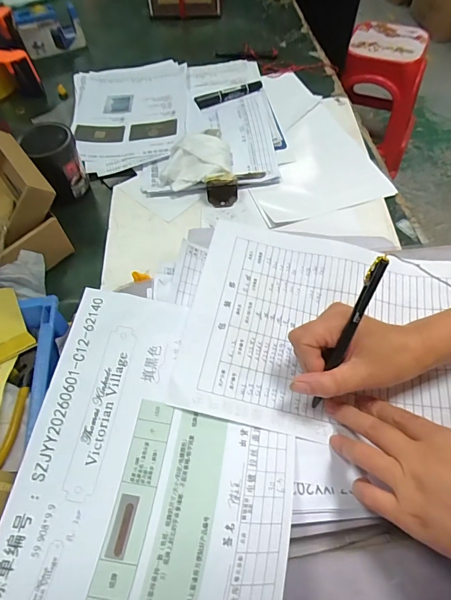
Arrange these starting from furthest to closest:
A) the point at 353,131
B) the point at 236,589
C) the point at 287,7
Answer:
the point at 287,7, the point at 353,131, the point at 236,589

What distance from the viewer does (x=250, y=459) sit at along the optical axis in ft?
1.015

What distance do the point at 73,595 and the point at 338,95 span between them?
840 mm

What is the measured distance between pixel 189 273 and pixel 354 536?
0.874 feet

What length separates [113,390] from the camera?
1.079 feet

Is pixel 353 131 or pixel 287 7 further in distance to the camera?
pixel 287 7

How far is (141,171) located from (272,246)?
0.335 m

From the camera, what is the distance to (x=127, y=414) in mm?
322

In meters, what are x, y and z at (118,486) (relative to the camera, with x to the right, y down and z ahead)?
(-0.083, 0.144, 0.295)

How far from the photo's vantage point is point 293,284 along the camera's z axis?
398 millimetres

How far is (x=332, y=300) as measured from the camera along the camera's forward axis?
0.391 m

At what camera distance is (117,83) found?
782 millimetres

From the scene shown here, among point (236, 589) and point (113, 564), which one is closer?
point (236, 589)

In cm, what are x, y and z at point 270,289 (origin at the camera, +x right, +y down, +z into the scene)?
(4.6, -1.1, 39.1)

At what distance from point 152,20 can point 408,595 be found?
1.155 meters

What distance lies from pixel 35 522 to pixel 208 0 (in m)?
1.103

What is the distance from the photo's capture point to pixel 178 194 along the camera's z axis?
61.4cm

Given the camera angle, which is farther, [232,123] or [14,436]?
[232,123]

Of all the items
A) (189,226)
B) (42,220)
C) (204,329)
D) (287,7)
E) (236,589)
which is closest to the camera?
(236,589)

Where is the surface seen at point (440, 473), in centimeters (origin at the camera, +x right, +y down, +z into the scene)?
(13.5, 11.0, 24.1)

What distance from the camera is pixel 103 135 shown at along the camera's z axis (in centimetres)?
70.1

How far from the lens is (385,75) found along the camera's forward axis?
55.42 inches

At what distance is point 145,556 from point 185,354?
0.154 meters
